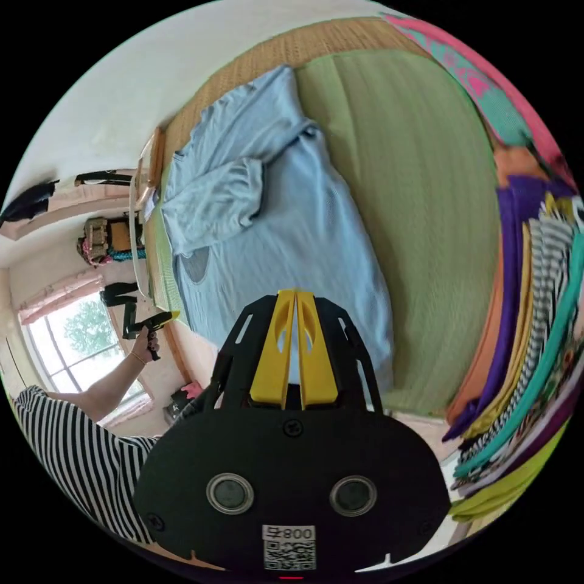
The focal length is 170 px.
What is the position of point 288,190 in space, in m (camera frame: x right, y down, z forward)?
(-0.009, -0.187, 0.267)

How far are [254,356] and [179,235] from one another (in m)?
0.651

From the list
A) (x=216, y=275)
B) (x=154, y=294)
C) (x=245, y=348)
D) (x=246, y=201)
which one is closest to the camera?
(x=245, y=348)

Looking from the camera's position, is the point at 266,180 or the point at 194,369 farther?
the point at 194,369

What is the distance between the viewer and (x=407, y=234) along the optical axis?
0.629 ft

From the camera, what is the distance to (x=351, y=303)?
25.9 centimetres

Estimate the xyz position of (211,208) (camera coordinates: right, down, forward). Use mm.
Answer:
(-217, -232, 385)

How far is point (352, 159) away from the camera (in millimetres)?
198

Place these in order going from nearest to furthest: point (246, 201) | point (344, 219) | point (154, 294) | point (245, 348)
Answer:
1. point (245, 348)
2. point (344, 219)
3. point (246, 201)
4. point (154, 294)

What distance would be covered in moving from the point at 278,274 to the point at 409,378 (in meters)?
0.305

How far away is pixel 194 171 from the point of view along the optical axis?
1.325 ft

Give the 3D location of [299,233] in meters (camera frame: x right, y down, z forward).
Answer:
(0.010, -0.110, 0.281)

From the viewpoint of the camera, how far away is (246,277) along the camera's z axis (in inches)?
14.97

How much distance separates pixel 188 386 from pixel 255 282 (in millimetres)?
4204

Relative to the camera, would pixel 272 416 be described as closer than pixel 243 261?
Yes

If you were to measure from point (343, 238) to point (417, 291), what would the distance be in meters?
0.132

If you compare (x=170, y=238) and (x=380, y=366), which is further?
(x=170, y=238)

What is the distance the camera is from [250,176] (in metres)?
0.284

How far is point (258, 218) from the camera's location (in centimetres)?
31.8

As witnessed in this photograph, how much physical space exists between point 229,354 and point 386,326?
0.232 metres

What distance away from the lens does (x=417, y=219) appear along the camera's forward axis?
179 mm

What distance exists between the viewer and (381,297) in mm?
225

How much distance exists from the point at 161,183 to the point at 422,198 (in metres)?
1.017
